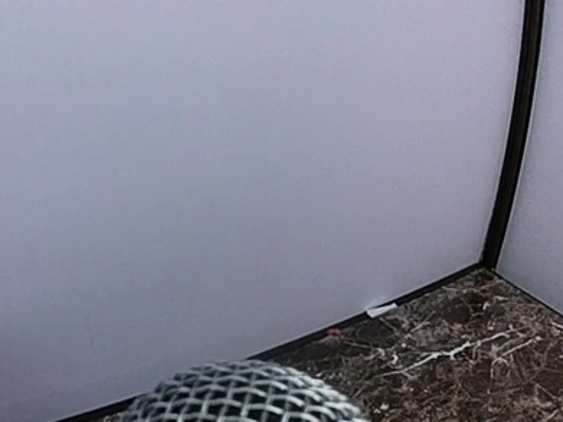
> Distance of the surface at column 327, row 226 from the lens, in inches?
29 inches
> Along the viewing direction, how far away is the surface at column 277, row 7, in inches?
22 inches
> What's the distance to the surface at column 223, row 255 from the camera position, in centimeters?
66 centimeters
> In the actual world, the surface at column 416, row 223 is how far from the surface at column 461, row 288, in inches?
7 inches
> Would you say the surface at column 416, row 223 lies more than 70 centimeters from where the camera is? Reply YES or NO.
YES
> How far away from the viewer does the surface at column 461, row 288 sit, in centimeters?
93 centimeters
